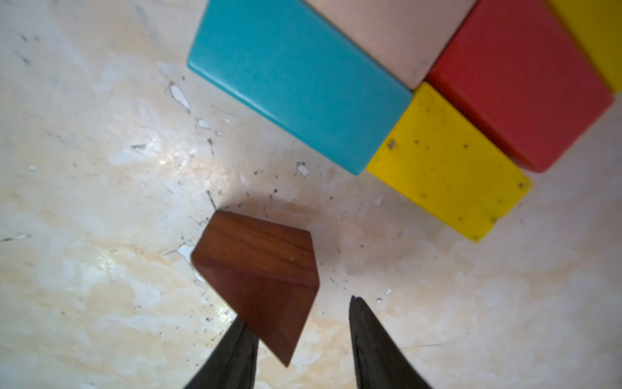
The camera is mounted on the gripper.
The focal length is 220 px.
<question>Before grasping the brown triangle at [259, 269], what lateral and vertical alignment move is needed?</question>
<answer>The in-plane displacement between the gripper axis and the brown triangle at [259, 269] amounts to 0.016 meters left and 0.031 meters up.</answer>
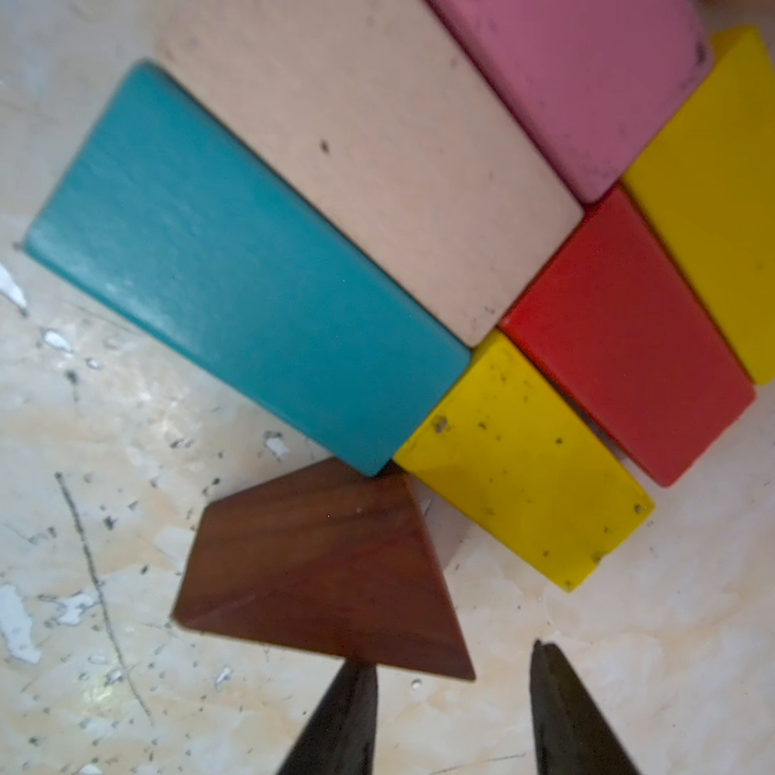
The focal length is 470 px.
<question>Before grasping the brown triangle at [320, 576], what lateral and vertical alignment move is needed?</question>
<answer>The in-plane displacement between the gripper axis and the brown triangle at [320, 576] amounts to 0.022 meters left and 0.029 meters up.</answer>
